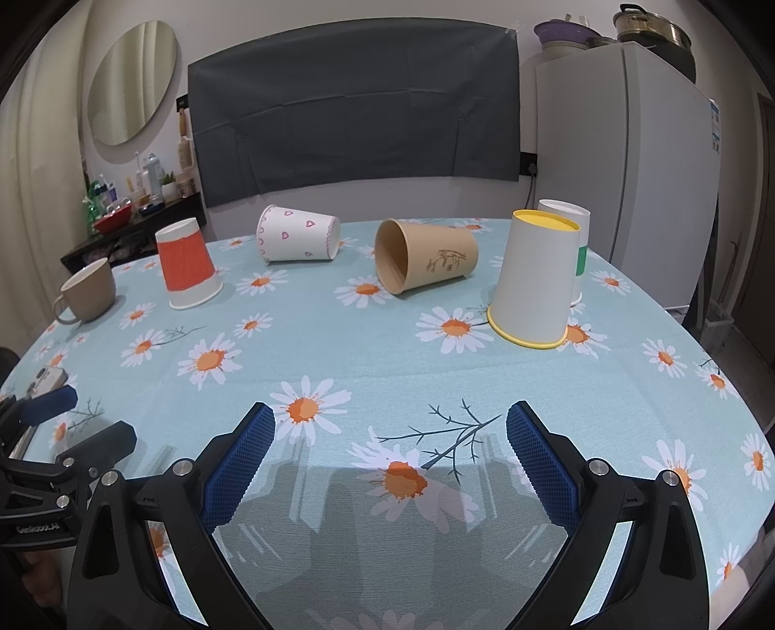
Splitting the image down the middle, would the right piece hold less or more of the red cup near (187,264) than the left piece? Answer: less
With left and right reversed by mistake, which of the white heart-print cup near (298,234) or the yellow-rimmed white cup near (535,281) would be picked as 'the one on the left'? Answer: the yellow-rimmed white cup
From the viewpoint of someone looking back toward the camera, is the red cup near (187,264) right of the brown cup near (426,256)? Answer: yes
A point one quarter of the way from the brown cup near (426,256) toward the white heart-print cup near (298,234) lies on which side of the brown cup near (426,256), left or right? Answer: left
